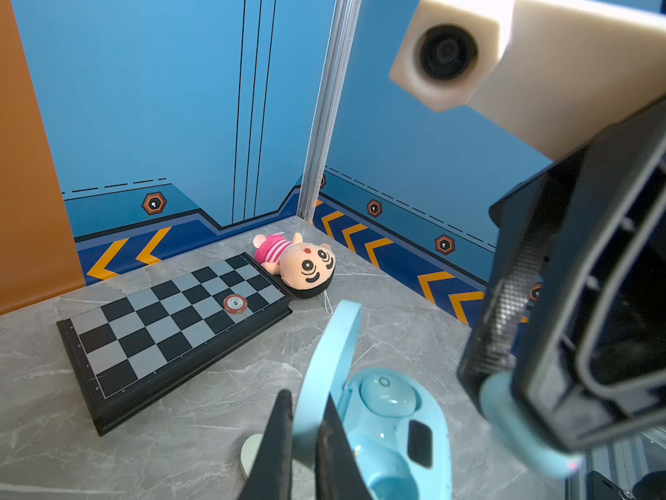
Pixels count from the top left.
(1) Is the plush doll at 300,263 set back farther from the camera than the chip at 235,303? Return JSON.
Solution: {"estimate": true}
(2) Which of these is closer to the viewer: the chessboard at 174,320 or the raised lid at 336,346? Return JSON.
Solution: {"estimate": "raised lid"}
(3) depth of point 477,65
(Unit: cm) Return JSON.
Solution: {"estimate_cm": 9.9}
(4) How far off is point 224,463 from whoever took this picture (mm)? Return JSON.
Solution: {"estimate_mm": 320}
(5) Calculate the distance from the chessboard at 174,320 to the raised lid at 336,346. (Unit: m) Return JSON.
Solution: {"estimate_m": 0.400}
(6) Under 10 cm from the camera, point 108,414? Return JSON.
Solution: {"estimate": false}
